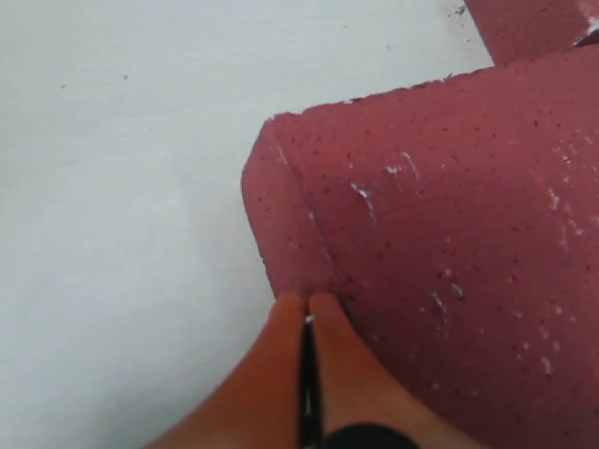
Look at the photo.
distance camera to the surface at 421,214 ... 122 millimeters
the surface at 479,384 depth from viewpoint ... 112 millimeters
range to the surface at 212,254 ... 164 millimeters
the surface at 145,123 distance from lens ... 170 millimeters
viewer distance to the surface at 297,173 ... 121 millimeters
